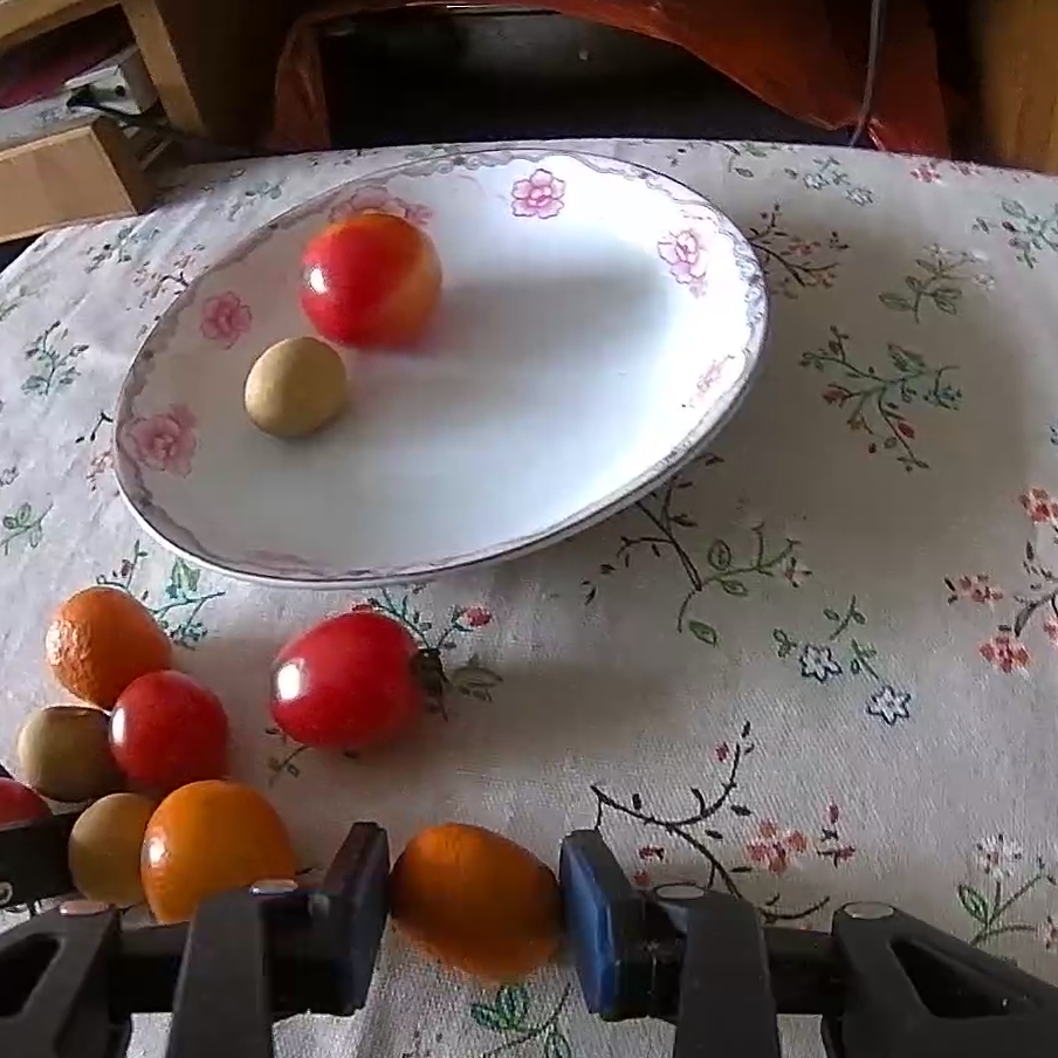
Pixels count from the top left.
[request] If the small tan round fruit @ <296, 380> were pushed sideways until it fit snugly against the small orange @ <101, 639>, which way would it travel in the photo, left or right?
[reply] left
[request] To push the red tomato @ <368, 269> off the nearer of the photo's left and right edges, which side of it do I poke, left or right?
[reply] right
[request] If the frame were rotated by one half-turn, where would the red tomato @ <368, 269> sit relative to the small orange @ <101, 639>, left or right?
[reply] left
